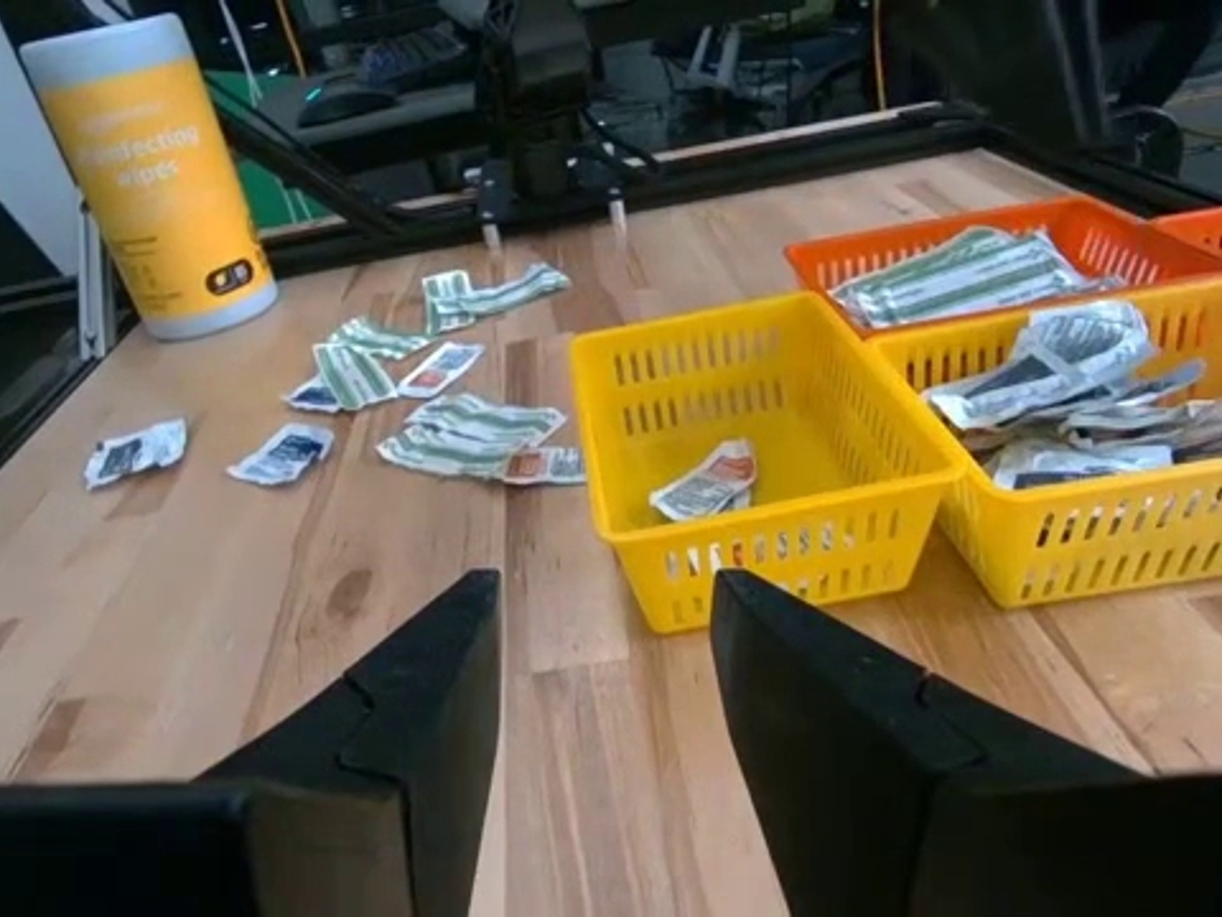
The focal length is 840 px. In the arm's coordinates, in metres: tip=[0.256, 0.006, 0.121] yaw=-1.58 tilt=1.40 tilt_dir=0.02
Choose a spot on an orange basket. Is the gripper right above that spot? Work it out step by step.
Orange basket: at (1111, 243)
Going straight down, the gripper lands: below the image
Error right in the image ~ 0.246 m
Error up in the image ~ 0.298 m
Image right, in the arm's axes = (cos(yaw), sin(yaw)) = (cos(-1.58), sin(-1.58)) = (-0.009, -1.000)
Image up, in the arm's axes = (-sin(yaw), cos(yaw)) = (1.000, -0.009)
Move = error right * image right + error up * image up = 0.246 * (-0.009, -1.000) + 0.298 * (1.000, -0.009) = (0.296, -0.249) m
New position = tip + move = (0.256, 0.006) + (0.296, -0.249) = (0.552, -0.243) m
Length of the move = sqrt(0.296**2 + (-0.249)**2) = 0.387 m
Lined up (within 0.02 m)? 0.387 >= 0.02, so no
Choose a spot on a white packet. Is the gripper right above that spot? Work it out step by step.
White packet: at (148, 449)
Going straight down, the gripper lands: below the image
Error right in the image ~ -0.261 m
Error up in the image ~ 0.331 m
Image right, in the arm's axes = (cos(yaw), sin(yaw)) = (cos(-1.58), sin(-1.58)) = (-0.009, -1.000)
Image up, in the arm's axes = (-sin(yaw), cos(yaw)) = (1.000, -0.009)
Move = error right * image right + error up * image up = -0.261 * (-0.009, -1.000) + 0.331 * (1.000, -0.009) = (0.333, 0.258) m
New position = tip + move = (0.256, 0.006) + (0.333, 0.258) = (0.589, 0.264) m
Length of the move = sqrt(0.333**2 + 0.258**2) = 0.421 m
Lined up (within 0.02 m)? 0.421 >= 0.02, so no
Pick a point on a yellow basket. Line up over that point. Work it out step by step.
Yellow basket: at (754, 370)
Going straight down, the gripper lands: below the image
Error right in the image ~ 0.072 m
Error up in the image ~ 0.265 m
Image right, in the arm's axes = (cos(yaw), sin(yaw)) = (cos(-1.58), sin(-1.58)) = (-0.009, -1.000)
Image up, in the arm's axes = (-sin(yaw), cos(yaw)) = (1.000, -0.009)
Move = error right * image right + error up * image up = 0.072 * (-0.009, -1.000) + 0.265 * (1.000, -0.009) = (0.264, -0.074) m
New position = tip + move = (0.256, 0.006) + (0.264, -0.074) = (0.520, -0.068) m
Length of the move = sqrt(0.264**2 + (-0.074)**2) = 0.274 m
Lined up before the move (within 0.02 m)? 0.274 >= 0.02, so no
